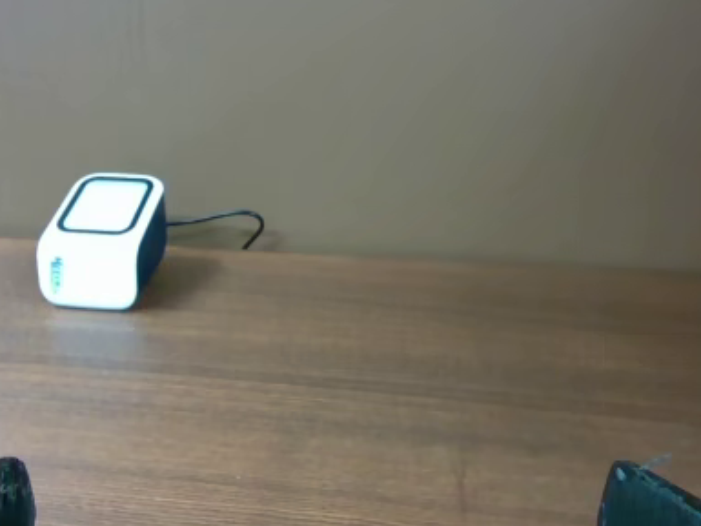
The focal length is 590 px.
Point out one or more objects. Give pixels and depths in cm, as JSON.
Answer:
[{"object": "plain brownish wall", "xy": [470, 71], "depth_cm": 55.8}]

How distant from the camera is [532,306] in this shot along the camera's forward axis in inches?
21.77

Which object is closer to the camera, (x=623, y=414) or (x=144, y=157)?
(x=623, y=414)

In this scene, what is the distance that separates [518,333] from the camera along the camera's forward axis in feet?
1.662

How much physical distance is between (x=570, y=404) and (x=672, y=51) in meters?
0.342

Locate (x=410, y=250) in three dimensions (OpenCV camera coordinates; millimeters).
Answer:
(63, -13, 638)

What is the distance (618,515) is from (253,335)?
409mm

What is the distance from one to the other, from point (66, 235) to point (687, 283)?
1.962ft

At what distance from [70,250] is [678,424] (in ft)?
1.575

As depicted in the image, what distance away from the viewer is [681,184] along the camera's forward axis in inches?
23.49

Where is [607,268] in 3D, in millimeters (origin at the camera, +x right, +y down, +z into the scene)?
(270, 6, 639)

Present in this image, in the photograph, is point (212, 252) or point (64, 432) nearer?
point (64, 432)

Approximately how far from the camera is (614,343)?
0.499 meters

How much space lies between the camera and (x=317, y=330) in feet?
1.617

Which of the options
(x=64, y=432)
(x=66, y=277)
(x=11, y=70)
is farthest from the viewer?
(x=11, y=70)

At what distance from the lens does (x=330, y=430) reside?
382 millimetres

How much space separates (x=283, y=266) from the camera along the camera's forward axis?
0.606 metres

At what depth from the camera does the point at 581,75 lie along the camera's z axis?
1.825ft
